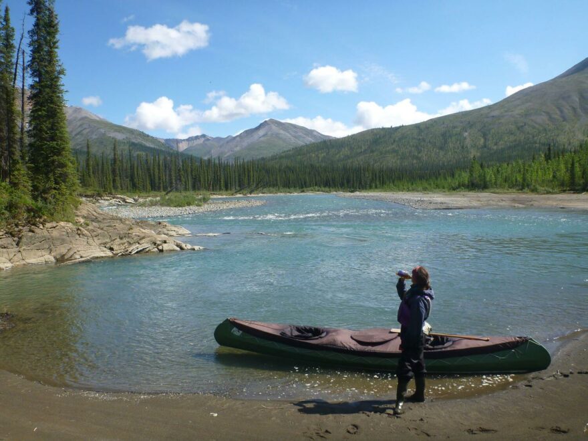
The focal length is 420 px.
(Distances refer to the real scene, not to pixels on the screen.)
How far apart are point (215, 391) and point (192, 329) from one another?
433 cm

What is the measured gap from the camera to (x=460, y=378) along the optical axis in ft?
26.9

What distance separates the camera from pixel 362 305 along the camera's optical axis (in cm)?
1417

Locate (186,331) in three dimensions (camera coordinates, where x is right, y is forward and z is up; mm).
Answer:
(-3070, 12055, -3166)

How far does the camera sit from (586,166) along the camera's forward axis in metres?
69.4

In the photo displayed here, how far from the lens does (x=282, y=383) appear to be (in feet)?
27.5

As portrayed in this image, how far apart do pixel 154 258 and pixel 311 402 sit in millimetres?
19193

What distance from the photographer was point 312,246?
28.0 m

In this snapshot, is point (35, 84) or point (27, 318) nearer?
point (27, 318)

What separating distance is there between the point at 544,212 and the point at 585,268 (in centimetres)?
3467

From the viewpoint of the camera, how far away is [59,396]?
7.66m

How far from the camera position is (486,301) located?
14078 millimetres

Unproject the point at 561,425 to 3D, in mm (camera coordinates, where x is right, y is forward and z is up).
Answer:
(3898, 6133, -2983)

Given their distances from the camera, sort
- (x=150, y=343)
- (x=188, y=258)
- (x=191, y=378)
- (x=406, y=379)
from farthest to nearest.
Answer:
(x=188, y=258)
(x=150, y=343)
(x=191, y=378)
(x=406, y=379)

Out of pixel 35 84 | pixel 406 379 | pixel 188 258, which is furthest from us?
pixel 35 84

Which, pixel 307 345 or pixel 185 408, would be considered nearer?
pixel 185 408

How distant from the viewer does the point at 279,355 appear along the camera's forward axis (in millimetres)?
9391

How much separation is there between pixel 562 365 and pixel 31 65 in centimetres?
3675

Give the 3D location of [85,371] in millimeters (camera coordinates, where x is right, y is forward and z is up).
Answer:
(-4565, 9234, -3305)

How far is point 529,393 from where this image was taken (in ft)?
24.1

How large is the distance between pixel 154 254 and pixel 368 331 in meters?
19.5

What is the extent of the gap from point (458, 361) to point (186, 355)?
6.14m

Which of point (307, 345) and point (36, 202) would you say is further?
point (36, 202)
